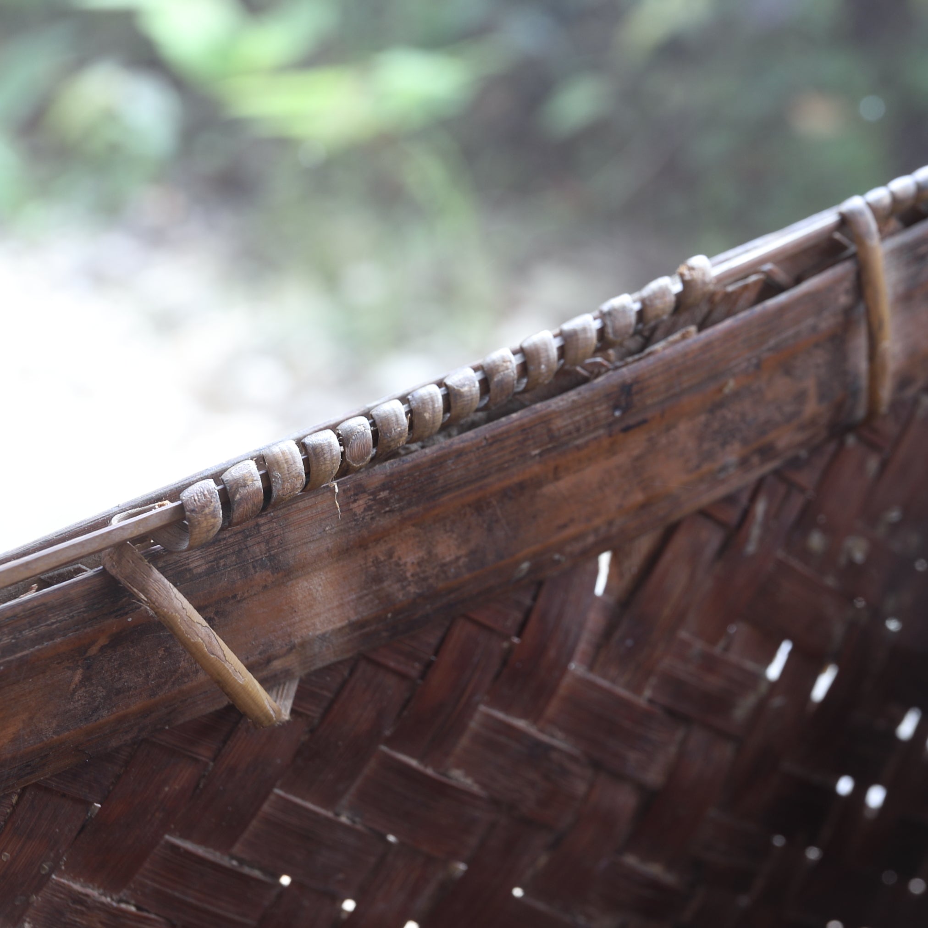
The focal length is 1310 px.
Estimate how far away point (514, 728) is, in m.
0.287
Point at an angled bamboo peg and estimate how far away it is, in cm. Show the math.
Position in the image: (193, 634)
Opposite edges: (113, 549), (277, 723)
Size in pixels = sqrt((277 - 113)^2 + (723 - 549)^2) = 239 px
Physical size: about 4.3 cm
Depth = focal length * physical size / size in pixels = 1310 * 4.3 / 239 = 23.6 cm
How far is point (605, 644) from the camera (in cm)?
29.4
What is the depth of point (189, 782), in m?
0.258
